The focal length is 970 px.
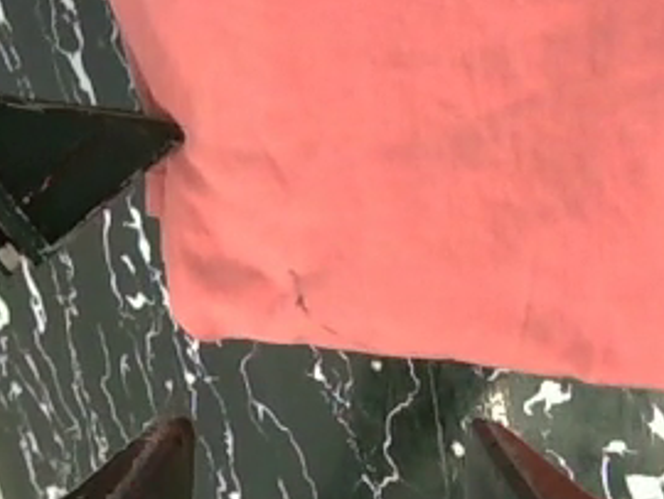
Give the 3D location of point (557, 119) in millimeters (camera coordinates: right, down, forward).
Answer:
(66, -38, 287)

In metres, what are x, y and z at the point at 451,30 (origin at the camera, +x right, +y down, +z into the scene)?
(0.037, -0.067, 0.301)

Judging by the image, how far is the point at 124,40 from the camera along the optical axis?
1.486 ft

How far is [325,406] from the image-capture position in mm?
433

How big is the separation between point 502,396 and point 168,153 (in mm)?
172

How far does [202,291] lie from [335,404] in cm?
7.7

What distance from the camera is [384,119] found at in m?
0.327

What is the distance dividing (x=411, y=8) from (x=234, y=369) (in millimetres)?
224

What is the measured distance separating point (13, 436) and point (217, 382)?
0.841 ft

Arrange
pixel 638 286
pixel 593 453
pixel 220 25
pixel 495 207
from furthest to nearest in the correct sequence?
pixel 220 25 → pixel 593 453 → pixel 495 207 → pixel 638 286

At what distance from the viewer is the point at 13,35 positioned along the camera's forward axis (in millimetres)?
514

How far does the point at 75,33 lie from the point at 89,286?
0.140m

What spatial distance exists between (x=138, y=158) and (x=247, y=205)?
0.183ft

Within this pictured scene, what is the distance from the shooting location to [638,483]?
33.3 cm

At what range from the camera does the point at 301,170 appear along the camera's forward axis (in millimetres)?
359

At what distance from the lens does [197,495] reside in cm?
53.0

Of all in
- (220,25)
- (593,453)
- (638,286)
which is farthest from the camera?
(220,25)

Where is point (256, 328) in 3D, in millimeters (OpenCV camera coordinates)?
(-32, 34, 412)

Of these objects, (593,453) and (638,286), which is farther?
(593,453)

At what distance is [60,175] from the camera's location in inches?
15.46

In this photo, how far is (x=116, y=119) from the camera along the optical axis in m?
0.402
